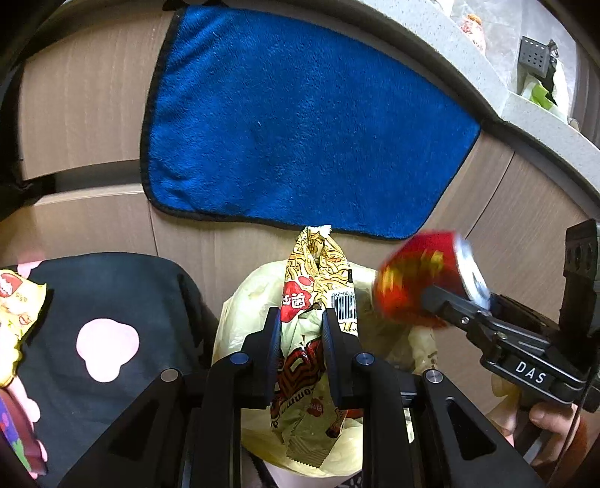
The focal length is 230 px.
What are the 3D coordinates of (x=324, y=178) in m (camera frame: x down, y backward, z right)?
(-0.072, -0.211, 0.022)

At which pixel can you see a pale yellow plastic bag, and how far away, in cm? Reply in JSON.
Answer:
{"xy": [240, 312], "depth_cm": 19.6}

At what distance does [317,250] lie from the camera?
0.134 meters

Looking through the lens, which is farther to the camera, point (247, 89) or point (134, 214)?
point (134, 214)

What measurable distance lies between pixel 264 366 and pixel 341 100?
0.637 ft

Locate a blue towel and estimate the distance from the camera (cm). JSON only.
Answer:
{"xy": [300, 124], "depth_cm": 16.6}

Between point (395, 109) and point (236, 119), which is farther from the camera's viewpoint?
point (395, 109)

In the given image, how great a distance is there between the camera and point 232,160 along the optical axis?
0.169m

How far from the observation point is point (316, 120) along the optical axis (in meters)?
0.167

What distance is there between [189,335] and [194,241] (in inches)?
3.74

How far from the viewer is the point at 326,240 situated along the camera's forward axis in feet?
0.453

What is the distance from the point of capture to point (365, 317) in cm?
28.7

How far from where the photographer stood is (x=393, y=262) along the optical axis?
169 mm

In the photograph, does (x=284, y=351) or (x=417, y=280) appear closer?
(x=284, y=351)

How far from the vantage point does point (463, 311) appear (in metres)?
0.110

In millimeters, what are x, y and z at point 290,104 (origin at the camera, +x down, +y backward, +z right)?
(-115, -153, -8)

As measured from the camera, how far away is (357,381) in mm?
68

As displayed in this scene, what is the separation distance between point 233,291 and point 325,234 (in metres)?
0.193

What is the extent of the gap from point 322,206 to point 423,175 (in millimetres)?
140
